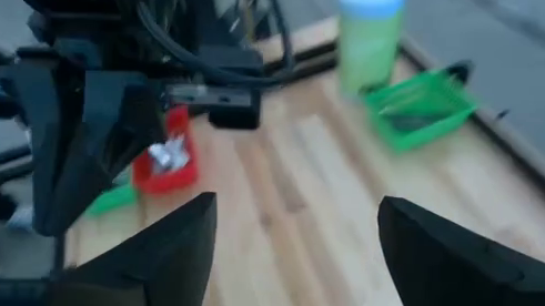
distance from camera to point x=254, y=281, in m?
0.515 m.

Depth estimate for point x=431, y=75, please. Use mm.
651 mm.

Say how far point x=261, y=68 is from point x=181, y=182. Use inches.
18.7 in.

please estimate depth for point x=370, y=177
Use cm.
59.4 cm.

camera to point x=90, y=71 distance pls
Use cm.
16.8 cm.

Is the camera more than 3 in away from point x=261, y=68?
Yep.

